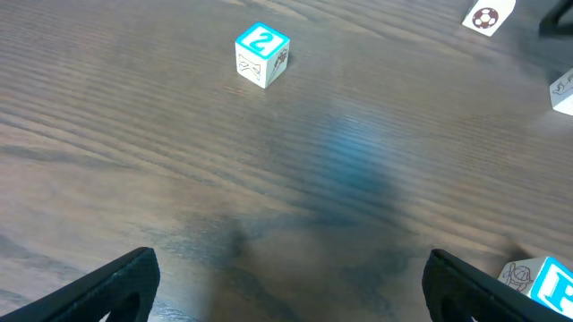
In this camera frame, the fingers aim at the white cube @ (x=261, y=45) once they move up.
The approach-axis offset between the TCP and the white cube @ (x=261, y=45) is fifteen centimetres.
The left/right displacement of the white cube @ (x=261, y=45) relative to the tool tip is two centimetres left.
